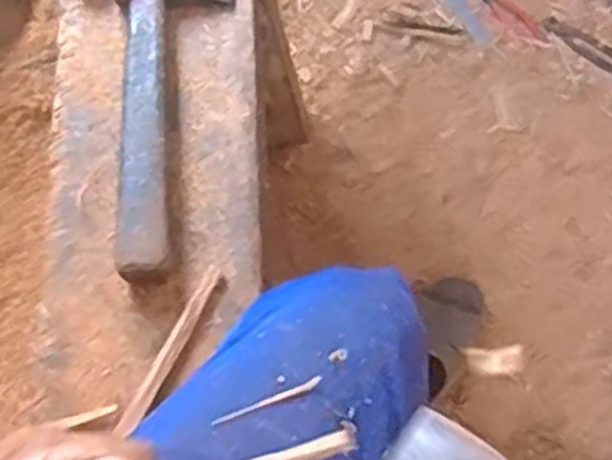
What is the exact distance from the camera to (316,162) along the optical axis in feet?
4.453

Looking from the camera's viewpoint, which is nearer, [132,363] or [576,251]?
[132,363]

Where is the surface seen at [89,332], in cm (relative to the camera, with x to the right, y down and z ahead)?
(-17.0, 8.0, 68.5)

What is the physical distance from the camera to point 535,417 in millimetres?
1237

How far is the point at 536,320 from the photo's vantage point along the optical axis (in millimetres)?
1281

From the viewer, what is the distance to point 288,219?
133.2 cm

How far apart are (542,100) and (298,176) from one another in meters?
0.435

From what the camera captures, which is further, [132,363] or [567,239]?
[567,239]

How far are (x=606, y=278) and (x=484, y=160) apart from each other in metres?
0.266

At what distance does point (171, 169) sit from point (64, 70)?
0.481 feet

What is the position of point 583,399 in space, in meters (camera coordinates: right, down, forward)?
(0.403, 0.245, 1.236)

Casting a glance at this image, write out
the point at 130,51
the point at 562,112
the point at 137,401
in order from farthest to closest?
the point at 562,112 > the point at 130,51 > the point at 137,401

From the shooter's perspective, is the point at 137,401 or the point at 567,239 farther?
the point at 567,239

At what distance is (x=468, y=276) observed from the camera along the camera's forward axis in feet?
4.329

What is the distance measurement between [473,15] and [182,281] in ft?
3.065

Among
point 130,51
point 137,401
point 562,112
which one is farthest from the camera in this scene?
point 562,112

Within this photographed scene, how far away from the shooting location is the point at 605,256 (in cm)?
130.7

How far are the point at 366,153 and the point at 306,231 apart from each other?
0.545 feet

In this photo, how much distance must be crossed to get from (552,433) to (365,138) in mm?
531

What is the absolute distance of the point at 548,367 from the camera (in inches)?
49.40

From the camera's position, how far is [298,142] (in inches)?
51.51

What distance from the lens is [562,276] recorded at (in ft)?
4.282

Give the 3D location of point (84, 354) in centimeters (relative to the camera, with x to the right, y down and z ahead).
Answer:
(-17.3, 9.7, 68.1)
